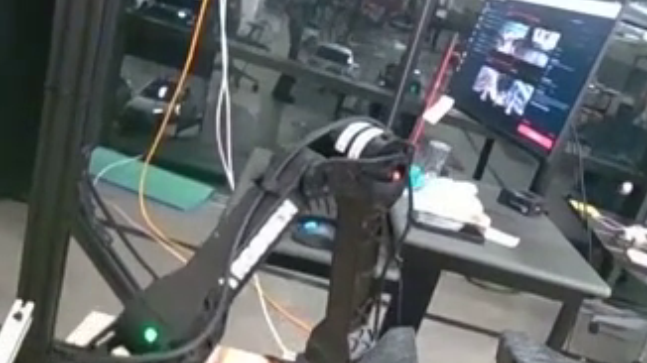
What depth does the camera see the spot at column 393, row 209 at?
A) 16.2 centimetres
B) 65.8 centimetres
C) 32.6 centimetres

B)

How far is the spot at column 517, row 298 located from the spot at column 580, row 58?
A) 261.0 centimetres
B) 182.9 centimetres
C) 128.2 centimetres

A)

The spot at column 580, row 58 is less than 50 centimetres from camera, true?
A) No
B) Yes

A)

